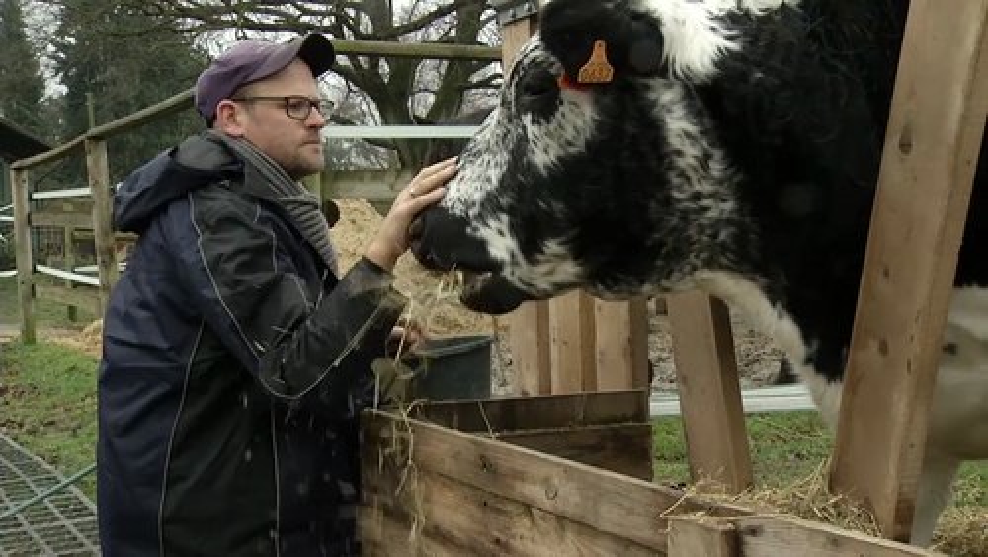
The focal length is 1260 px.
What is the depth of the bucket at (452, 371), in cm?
402.3
